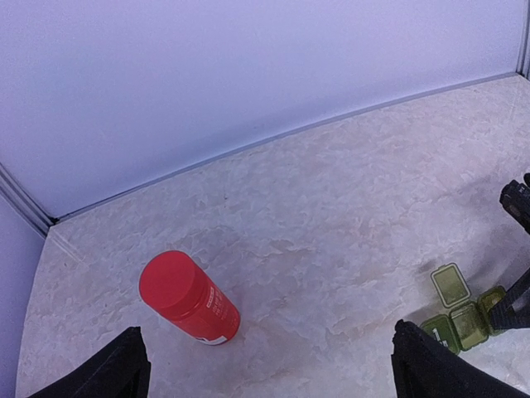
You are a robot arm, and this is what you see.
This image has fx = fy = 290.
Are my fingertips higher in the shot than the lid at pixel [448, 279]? No.
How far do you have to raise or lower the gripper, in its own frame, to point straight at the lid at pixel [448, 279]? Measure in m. Down by 0.087 meters.
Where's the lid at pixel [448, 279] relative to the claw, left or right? Right.
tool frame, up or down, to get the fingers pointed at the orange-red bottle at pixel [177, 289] Down.
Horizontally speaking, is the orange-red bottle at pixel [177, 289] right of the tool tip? No.
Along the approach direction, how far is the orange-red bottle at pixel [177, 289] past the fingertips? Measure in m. 0.091 meters.
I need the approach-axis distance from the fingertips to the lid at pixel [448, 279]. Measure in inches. 4.6 inches.
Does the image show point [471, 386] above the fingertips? No.
